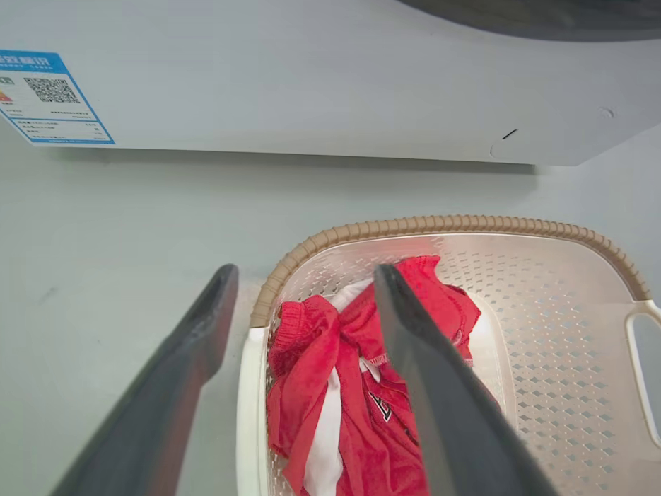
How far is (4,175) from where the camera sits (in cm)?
27.6

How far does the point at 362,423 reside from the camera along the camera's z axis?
0.733 ft

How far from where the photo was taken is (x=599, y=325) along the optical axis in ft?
0.92

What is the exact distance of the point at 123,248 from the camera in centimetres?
29.3

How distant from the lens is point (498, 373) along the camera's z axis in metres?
0.34

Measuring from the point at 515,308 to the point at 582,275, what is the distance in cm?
6.5

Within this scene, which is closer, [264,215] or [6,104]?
[6,104]

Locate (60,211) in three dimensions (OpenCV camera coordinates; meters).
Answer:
(-0.237, -0.033, 0.284)

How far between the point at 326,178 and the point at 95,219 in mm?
226

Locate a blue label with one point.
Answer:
[27,92]

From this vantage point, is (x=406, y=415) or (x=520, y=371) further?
(x=520, y=371)

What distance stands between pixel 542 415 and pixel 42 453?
1.334 feet

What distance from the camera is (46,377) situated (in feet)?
0.81

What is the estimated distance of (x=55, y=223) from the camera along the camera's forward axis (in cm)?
28.0

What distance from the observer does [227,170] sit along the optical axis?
0.34m

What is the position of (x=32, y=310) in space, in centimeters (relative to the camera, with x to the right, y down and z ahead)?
(-24.4, 5.1, 25.7)

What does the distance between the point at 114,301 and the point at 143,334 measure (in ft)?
0.12
